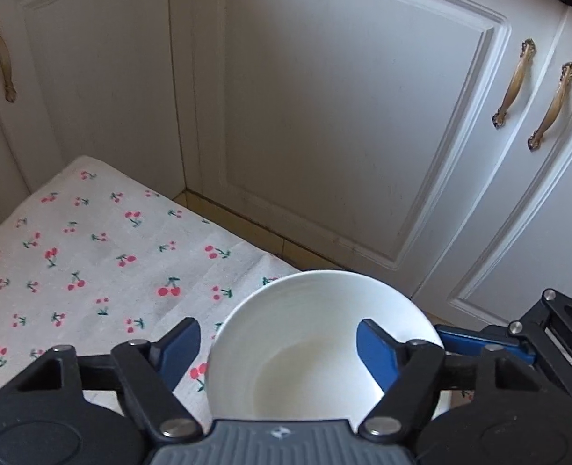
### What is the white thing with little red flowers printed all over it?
A floral-patterned cloth

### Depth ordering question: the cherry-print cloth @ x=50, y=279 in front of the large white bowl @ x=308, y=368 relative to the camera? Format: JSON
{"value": false}

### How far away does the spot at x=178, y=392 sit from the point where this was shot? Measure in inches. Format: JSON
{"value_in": 7.0}

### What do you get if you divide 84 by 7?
12

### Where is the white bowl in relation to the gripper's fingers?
The white bowl is right next to the gripper's fingers, just beyond them.

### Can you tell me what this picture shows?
A black gripper with blue-lined fingers is at a white bowl, with a floral-patterned cloth and pale cupboard doors with metal handles behind it.

